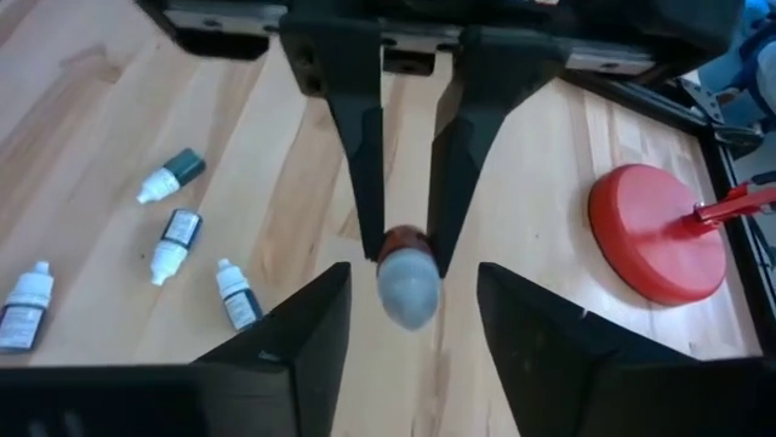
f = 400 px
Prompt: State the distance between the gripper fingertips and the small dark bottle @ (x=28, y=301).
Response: It measures 221 mm.

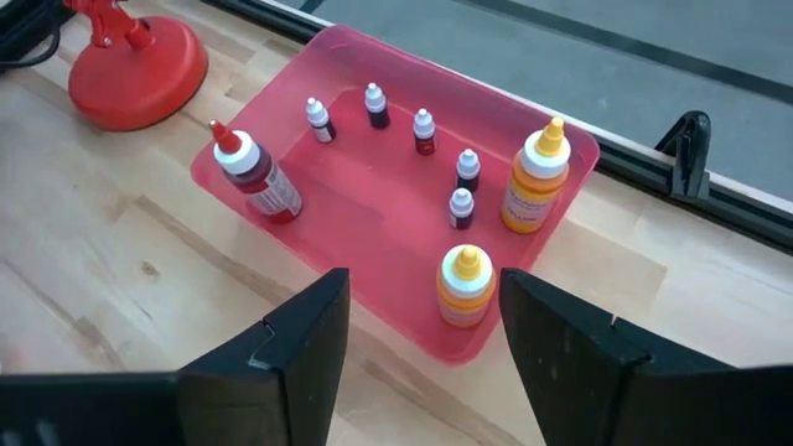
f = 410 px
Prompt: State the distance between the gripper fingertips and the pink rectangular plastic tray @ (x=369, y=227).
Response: It measures 237 mm.

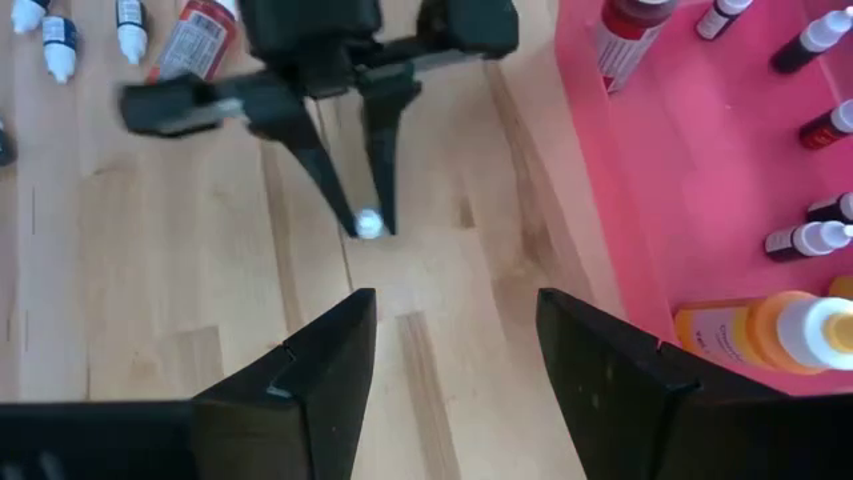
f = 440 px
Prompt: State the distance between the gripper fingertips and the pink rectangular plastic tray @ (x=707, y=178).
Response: It measures 245 mm.

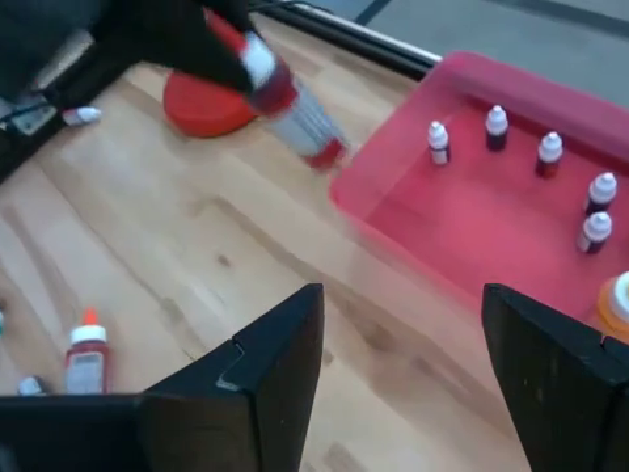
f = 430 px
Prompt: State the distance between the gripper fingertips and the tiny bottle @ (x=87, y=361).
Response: It measures 383 mm.

